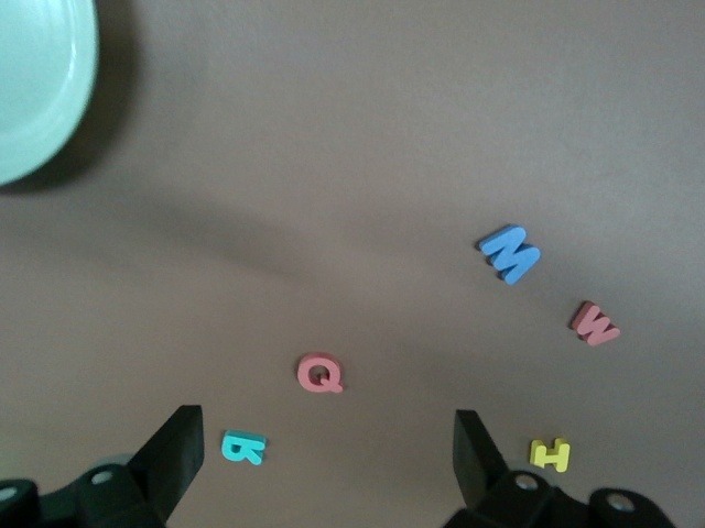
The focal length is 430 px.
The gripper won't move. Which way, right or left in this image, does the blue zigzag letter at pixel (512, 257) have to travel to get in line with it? Left.
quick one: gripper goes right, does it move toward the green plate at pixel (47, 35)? No.
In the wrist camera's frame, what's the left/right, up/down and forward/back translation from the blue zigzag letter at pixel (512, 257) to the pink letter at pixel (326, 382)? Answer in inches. Left: 5.3 inches, down: 3.8 inches, forward: 1.3 inches.
